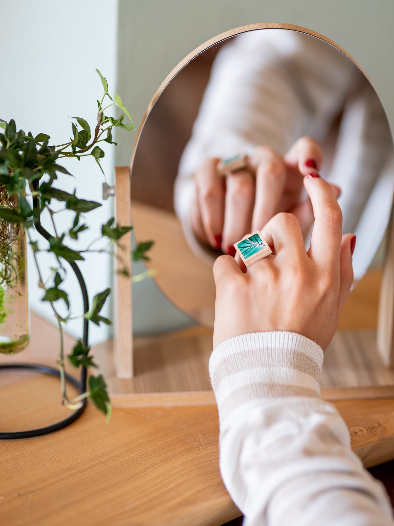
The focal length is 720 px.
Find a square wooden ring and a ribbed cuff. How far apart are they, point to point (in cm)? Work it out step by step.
Square wooden ring: pixel (252, 248), depth ~ 53.5 cm
Ribbed cuff: pixel (265, 368), depth ~ 48.1 cm
Offset in the image plane ~ 8.1 cm
Depth offset = 53.5 - 48.1 = 5.4 cm
Total distance = sqrt(offset in the image plane**2 + depth offset**2) = sqrt(8.1**2 + 5.4**2) = 9.7 cm
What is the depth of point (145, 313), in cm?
76.9
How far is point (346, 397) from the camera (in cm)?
64.3
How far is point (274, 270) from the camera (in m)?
0.519
